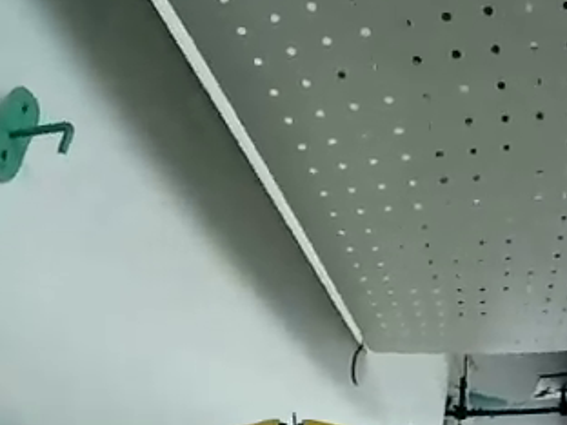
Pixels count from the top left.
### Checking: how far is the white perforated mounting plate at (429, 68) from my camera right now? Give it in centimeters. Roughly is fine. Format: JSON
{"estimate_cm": 22}

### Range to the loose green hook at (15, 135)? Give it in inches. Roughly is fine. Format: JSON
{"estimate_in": 6}

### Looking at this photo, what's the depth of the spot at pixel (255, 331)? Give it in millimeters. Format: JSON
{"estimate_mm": 308}

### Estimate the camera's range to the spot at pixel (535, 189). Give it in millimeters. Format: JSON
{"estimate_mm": 255}

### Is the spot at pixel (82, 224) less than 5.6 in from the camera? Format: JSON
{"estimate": false}

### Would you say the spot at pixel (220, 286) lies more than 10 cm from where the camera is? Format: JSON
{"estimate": true}

